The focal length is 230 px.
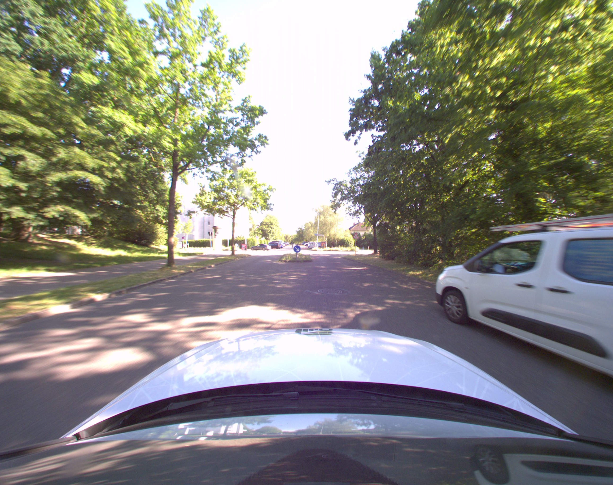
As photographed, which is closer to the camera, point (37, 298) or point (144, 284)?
point (37, 298)

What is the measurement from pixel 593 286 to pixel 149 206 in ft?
75.4

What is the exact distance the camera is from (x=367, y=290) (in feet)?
24.4

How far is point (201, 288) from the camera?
8091 mm

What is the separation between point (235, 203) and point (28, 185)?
15.2m

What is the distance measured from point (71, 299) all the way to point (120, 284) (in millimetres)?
2133

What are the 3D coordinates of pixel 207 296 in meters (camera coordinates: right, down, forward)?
(-3.04, 1.63, 6.78)

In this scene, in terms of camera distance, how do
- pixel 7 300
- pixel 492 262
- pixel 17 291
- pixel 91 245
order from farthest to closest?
pixel 91 245
pixel 17 291
pixel 7 300
pixel 492 262

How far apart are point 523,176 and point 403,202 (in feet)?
17.4

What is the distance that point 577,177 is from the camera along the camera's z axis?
6260mm

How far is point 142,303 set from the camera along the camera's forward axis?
621 cm

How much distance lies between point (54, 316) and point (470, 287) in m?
8.72

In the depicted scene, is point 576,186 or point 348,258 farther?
point 348,258

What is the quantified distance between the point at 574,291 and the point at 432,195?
9.74 m

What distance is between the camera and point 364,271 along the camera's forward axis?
12.5 metres

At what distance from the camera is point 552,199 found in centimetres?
585

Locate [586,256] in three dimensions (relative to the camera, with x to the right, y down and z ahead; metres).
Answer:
(3.15, 0.18, 2.62)

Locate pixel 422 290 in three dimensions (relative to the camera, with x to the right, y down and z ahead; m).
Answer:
(3.69, 1.62, 7.58)

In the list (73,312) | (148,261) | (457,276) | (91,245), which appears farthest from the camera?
(91,245)

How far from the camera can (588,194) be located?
5508 mm

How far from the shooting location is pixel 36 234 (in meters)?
18.9

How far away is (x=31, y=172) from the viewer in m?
8.61

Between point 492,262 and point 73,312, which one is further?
point 73,312
